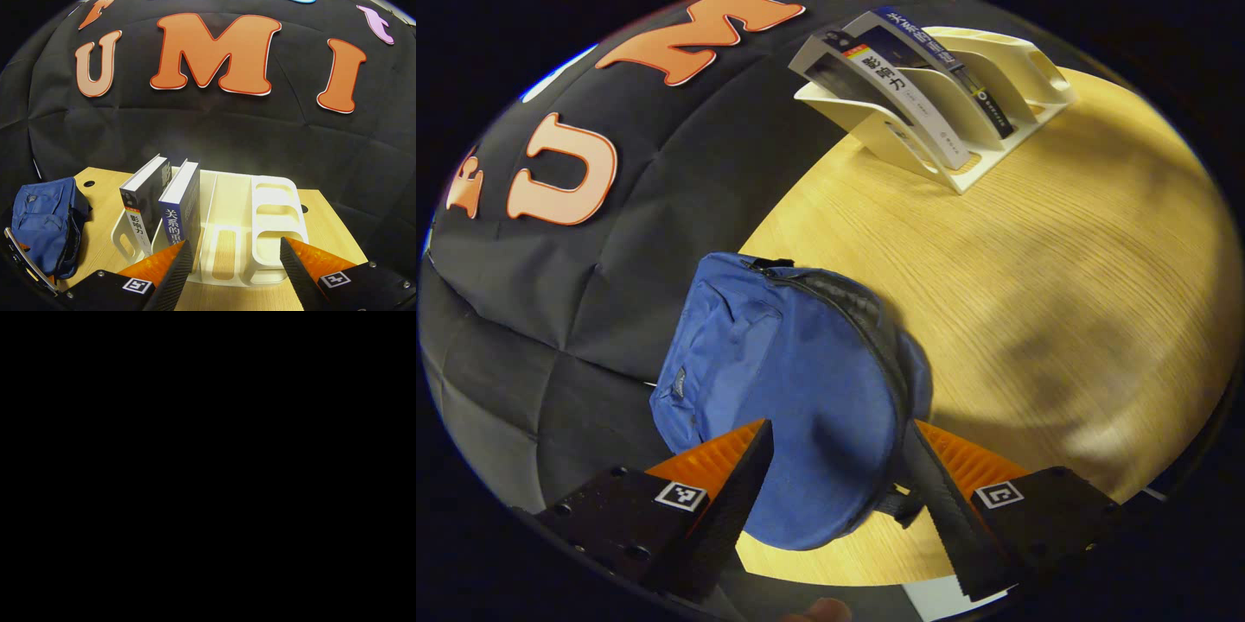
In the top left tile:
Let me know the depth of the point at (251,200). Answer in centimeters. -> 32.2 cm
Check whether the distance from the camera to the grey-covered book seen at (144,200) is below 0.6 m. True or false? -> True
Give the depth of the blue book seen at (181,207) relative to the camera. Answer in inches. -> 8.5 in
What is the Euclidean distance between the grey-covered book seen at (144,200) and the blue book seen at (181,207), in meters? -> 0.076 m
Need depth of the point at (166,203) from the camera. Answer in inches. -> 8.1 in
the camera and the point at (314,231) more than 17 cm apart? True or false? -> True
